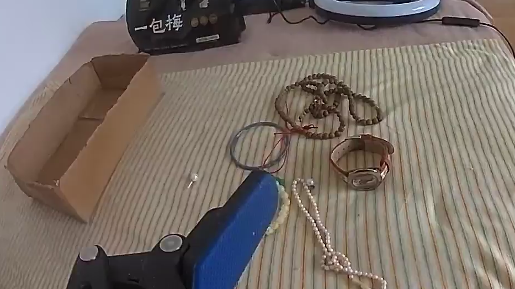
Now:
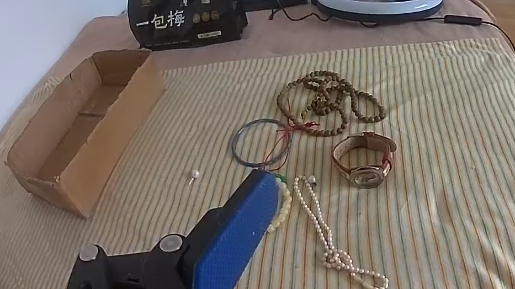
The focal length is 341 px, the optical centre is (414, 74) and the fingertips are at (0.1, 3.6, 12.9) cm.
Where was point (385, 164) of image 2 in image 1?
[383, 166]
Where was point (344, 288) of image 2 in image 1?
out of view
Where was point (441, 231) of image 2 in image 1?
[440, 234]
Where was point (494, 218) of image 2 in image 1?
[492, 220]
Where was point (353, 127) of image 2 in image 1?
[351, 129]
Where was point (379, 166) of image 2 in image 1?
[377, 169]
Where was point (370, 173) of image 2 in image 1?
[367, 175]
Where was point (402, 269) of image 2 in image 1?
[401, 271]
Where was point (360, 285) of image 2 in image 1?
[359, 287]
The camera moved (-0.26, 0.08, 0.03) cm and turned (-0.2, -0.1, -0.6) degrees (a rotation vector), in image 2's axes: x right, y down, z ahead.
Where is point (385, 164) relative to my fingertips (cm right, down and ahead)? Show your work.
In image 1: (383, 166)
Lens distortion: small
Corrected for the turn = (383, 166) rotated by (0.2, 0.1, 0.6) degrees = (383, 164)
Disparity in x = 383 - 385 = -2 px, too small to triangulate
Depth ≈ 31.6 cm
Right of the camera ≈ -2.8 cm
Down from the camera ≈ 8.6 cm
Offset = (right, down, depth) - fingertips = (-2.8, 8.6, 31.6) - (0.1, 3.6, 12.9) = (-2.9, 5.0, 18.7) cm
Between the fingers? no
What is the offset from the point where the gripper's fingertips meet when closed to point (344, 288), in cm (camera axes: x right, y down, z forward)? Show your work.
In image 1: out of view, so can't triangulate
Depth ≈ 22.4 cm
Right of the camera ≈ -5.5 cm
Down from the camera ≈ 16.7 cm
Offset = (right, down, depth) - fingertips = (-5.5, 16.7, 22.4) - (0.1, 3.6, 12.9) = (-5.6, 13.1, 9.5) cm
Between the fingers? no
